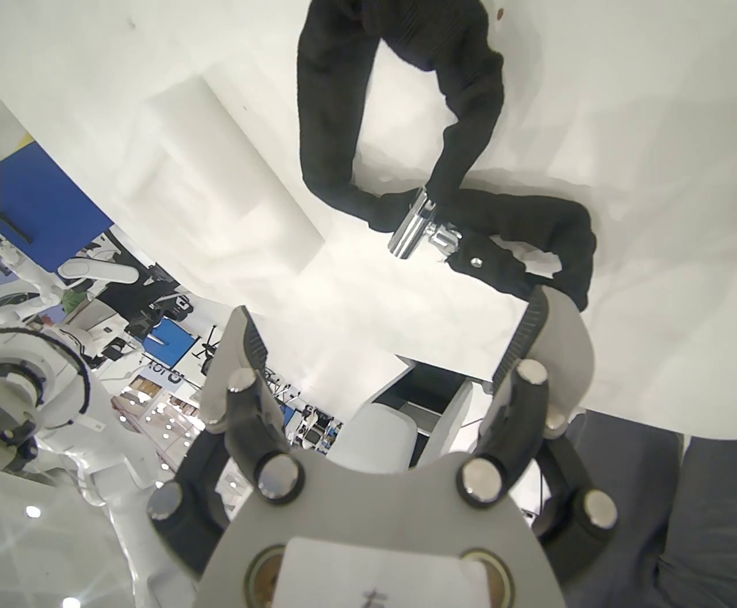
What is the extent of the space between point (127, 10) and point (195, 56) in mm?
67

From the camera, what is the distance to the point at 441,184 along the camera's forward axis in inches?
5.76

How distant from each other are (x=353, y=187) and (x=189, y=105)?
14.2 centimetres

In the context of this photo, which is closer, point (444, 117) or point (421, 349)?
point (444, 117)

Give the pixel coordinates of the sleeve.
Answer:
[459,114]

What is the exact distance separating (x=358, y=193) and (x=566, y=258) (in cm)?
13.2

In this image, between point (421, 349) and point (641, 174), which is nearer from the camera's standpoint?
point (641, 174)

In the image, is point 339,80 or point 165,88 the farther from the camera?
point 165,88

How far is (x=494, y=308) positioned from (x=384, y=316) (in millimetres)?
132

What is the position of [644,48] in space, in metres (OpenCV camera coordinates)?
(0.098, -0.087, 0.091)

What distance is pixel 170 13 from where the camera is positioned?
0.16 m

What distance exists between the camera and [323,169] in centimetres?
17.7

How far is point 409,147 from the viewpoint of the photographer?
0.532 ft

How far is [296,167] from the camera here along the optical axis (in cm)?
21.2

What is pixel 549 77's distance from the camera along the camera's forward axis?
0.11 meters

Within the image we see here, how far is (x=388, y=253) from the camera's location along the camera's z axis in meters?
0.24

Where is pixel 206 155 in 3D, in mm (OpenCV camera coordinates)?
(-130, -99, 201)

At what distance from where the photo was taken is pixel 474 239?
169mm
